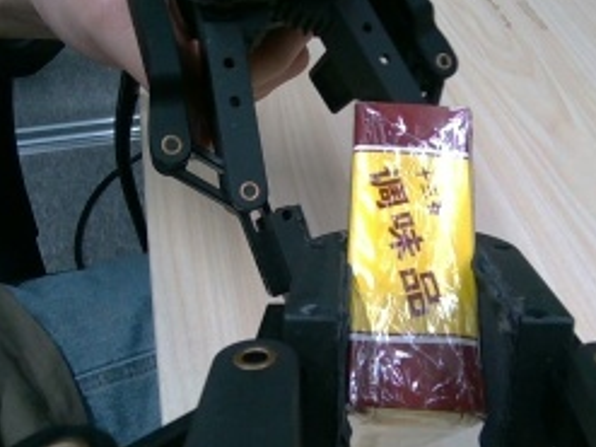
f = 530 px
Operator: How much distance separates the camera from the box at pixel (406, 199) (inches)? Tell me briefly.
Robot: 3.8 inches, roughly.
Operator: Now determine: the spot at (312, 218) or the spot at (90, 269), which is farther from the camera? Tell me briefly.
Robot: the spot at (90, 269)
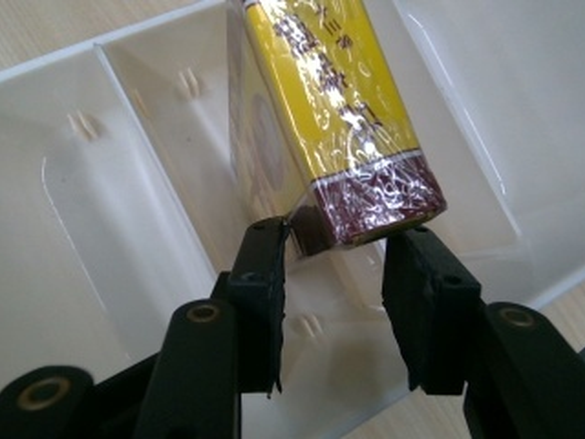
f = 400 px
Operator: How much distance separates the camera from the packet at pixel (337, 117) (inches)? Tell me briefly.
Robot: 2.9 inches, roughly.
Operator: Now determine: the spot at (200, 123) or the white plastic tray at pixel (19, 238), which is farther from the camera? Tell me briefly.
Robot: the spot at (200, 123)
